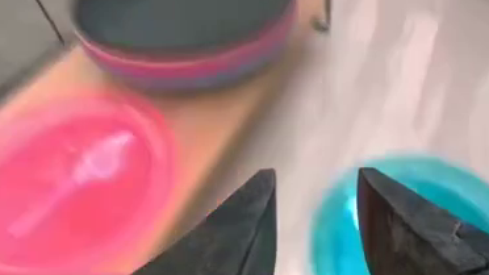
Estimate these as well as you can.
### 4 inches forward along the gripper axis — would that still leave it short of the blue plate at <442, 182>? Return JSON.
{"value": true}

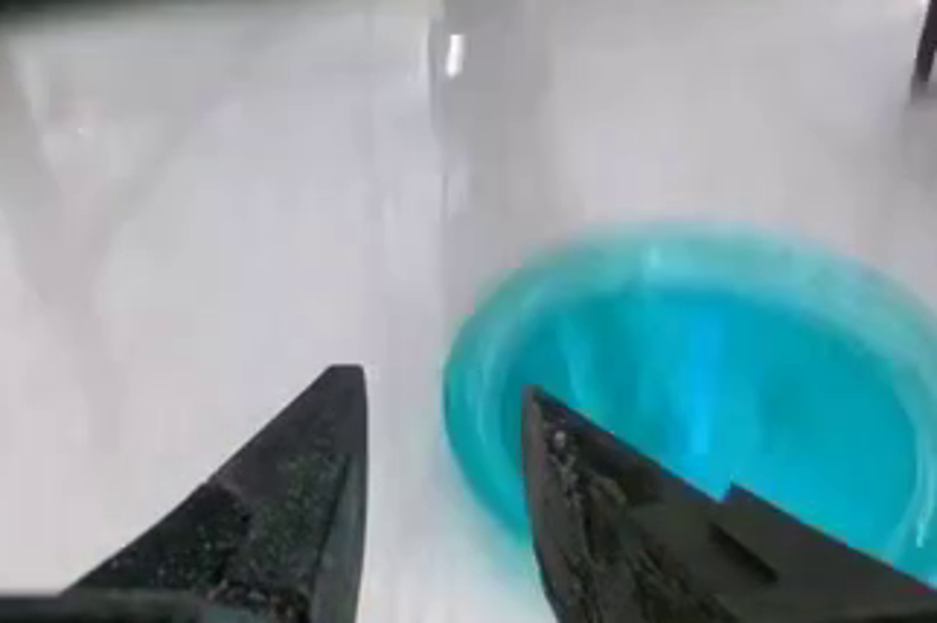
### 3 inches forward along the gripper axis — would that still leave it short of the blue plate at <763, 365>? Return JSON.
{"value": true}

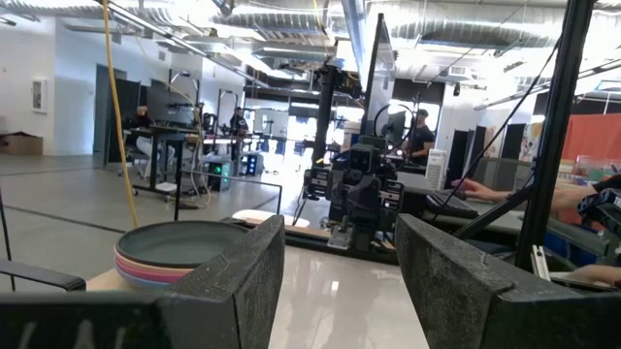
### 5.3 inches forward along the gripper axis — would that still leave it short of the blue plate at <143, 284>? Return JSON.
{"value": true}

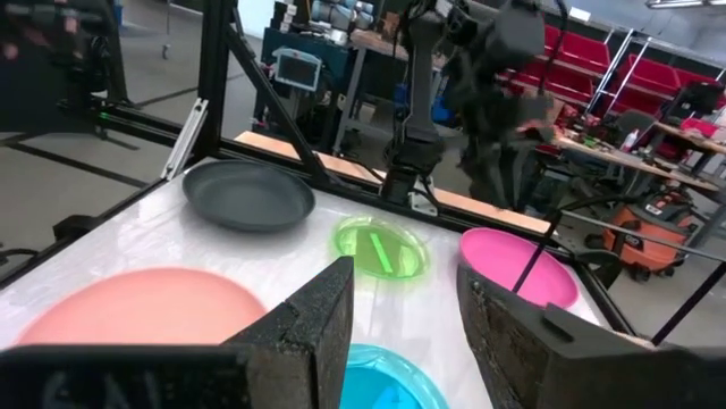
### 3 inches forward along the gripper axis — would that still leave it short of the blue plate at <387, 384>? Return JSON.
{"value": true}

